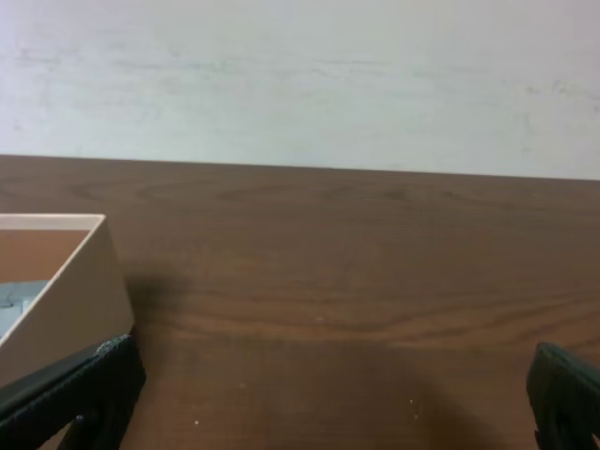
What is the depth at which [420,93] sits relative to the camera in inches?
21.37

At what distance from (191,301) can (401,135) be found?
377 mm

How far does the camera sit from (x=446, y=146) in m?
0.579

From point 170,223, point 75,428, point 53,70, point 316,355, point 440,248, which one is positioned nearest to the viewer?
point 75,428

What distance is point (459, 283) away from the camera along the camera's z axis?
1.243 ft

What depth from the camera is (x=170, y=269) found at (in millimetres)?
399

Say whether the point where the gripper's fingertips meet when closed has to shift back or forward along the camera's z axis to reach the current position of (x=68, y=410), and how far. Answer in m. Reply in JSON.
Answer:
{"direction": "back", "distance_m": 0.020}

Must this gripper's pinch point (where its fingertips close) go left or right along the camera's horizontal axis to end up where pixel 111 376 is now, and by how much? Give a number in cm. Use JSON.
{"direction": "left", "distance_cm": 4.6}

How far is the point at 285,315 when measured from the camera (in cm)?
34.5

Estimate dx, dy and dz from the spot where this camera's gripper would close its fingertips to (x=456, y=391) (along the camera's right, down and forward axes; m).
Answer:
(0.104, 0.083, 0.184)

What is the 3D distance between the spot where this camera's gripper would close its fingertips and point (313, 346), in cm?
22.9

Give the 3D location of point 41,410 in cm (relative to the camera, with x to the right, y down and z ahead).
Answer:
(-4.2, 3.1, 7.0)

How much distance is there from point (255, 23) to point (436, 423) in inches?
19.07

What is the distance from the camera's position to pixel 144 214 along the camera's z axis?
0.488 metres

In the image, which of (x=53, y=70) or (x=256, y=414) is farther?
(x=53, y=70)

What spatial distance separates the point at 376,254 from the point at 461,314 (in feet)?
0.354

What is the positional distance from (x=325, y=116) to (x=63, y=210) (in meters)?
0.350

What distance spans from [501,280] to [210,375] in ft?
0.918

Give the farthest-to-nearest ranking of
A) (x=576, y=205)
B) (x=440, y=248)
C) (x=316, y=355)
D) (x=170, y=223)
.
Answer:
(x=576, y=205), (x=170, y=223), (x=440, y=248), (x=316, y=355)

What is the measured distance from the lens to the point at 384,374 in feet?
0.958

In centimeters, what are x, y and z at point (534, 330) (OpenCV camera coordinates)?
(19.6, 8.9, 32.5)

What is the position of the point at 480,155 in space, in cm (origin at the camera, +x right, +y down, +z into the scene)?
(26.8, -10.3, 58.1)

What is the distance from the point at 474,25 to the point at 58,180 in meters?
0.579

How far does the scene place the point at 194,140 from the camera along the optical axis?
603 mm

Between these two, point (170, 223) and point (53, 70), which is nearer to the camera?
point (170, 223)

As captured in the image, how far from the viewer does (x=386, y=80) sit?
0.538 m

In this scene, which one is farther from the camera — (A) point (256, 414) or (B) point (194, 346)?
(B) point (194, 346)
